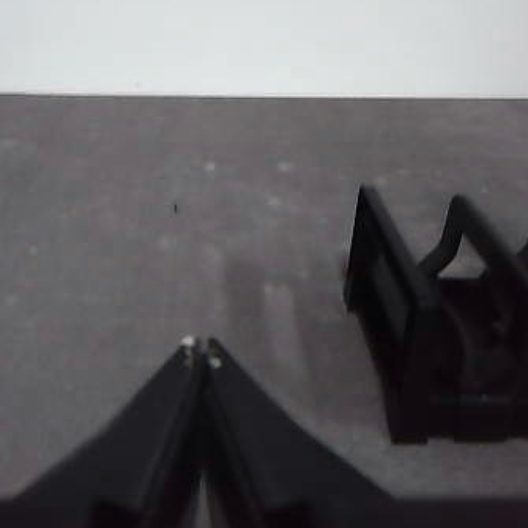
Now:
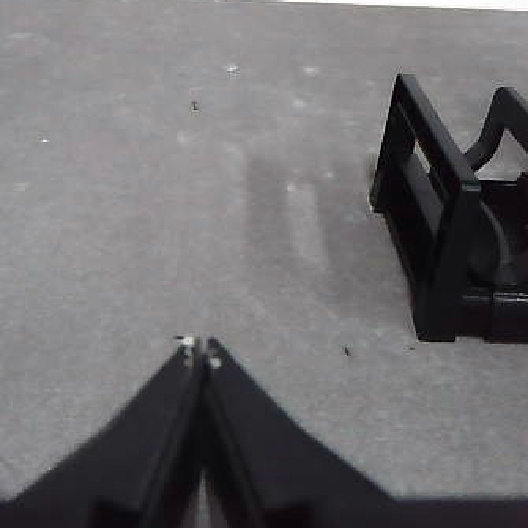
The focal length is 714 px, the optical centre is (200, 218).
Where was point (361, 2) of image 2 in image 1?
[332, 95]
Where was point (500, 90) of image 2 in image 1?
[455, 198]
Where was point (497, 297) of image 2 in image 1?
[462, 398]
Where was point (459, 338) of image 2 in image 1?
[431, 439]
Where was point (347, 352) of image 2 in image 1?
hidden
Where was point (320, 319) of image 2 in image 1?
hidden
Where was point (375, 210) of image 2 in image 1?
[349, 309]
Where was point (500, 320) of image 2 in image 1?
[467, 421]
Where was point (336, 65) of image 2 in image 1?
[309, 161]
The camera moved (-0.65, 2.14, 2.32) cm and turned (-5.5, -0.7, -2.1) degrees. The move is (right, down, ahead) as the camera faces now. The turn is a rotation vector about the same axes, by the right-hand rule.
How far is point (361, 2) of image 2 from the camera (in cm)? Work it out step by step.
Same point in image 1: (332, 95)
Lens distortion: small
Corrected for the turn = (332, 95) rotated by (5.5, 0.7, 2.1) degrees = (350, 28)
Shift in y = 28 - 2 = 26 px
Pixels from centre = 28 - 218 = -190 px
Depth = (focal length * move down - pixels from centre * move ahead) / shift = (714 * 2.14 - (-190) * 2.32) / 26 = (1527.96 - (-440.8)) / 26 = 1968.76 / 26 = 75.7 cm
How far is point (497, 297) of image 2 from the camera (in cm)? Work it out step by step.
Same point in image 1: (462, 398)
Lens distortion: small
Corrected for the turn = (462, 398) rotated by (5.5, 0.7, 2.1) degrees = (461, 337)
Shift in y = 337 - 297 = 40 px
Pixels from centre = 337 - 218 = 119 px
Depth = (focal length * move down - pixels from centre * move ahead) / shift = (714 * 2.14 - 119 * 2.32) / 40 = (1527.96 - 276.08) / 40 = 1251.88 / 40 = 31.3 cm
